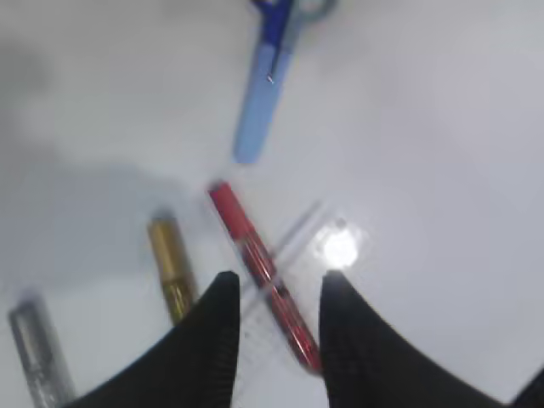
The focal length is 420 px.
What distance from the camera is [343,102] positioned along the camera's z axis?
24.4 centimetres

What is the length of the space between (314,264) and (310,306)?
2.4 centimetres

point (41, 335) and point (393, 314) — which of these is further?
point (393, 314)

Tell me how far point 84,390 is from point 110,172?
4.63 inches

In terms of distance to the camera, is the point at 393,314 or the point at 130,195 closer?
the point at 130,195

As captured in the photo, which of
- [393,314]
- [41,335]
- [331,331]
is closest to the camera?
[331,331]

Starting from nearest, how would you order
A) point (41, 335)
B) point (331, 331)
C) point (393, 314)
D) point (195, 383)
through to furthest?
point (195, 383), point (331, 331), point (41, 335), point (393, 314)

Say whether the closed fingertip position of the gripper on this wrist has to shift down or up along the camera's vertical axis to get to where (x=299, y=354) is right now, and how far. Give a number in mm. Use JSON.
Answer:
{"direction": "down", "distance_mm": 60}

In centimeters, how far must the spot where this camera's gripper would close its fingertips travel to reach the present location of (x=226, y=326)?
2.9

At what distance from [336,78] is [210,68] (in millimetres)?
72

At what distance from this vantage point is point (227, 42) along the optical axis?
9.16 inches

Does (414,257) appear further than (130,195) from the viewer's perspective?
Yes

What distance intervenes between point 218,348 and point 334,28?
20.6 centimetres

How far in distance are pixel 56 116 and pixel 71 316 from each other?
10.6 centimetres

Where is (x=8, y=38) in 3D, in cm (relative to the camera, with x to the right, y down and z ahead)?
(-13.5, -7.7, 21.5)

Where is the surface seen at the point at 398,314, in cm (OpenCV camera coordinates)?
(7.7, 7.5, 25.6)

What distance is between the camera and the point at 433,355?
0.855ft

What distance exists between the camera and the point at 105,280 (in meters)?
0.226

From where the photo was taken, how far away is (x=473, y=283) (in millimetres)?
263

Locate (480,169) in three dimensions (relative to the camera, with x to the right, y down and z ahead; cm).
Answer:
(12.9, -1.3, 26.0)

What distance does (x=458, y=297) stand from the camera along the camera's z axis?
26.2cm

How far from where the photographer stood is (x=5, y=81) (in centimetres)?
21.5

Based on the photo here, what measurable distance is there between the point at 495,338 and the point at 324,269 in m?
0.123

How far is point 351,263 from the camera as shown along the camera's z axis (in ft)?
0.817

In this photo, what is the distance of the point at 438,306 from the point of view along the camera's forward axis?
26.0 cm

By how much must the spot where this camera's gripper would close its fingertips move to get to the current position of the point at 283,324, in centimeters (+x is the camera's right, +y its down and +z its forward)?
(0.4, 4.3, 11.4)

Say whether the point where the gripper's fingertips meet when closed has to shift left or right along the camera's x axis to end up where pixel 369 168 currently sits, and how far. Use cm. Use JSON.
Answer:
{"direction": "right", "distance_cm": 5.5}
